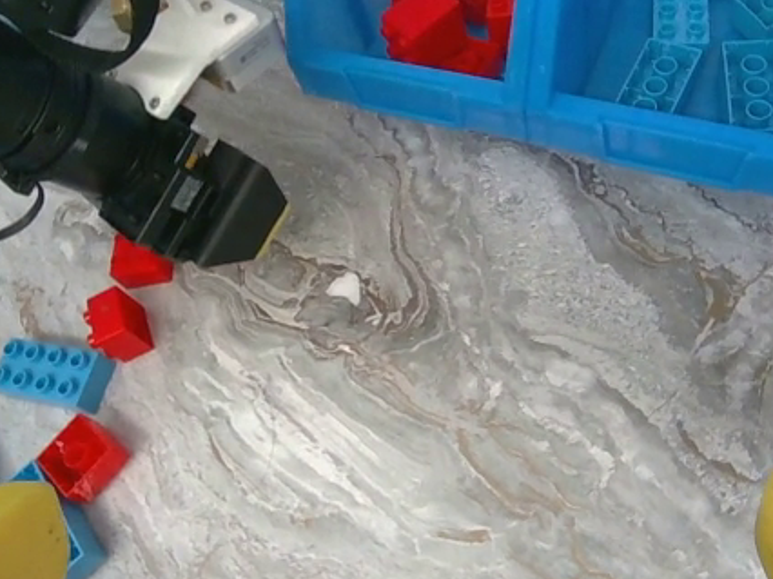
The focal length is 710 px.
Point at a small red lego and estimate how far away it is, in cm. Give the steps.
Pixel: (84, 458)
Edges: (57, 437), (108, 484)
Apparent span = sqrt((108 - 57)^2 + (484 - 437)^2) = 69 px
Actual span: about 3.7 cm
Depth = focal length * actual span / apparent span = 710 * 3.7 / 69 = 38.1 cm
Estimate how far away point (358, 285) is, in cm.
40.7
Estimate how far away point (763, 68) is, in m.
0.39
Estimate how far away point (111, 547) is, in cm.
36.2
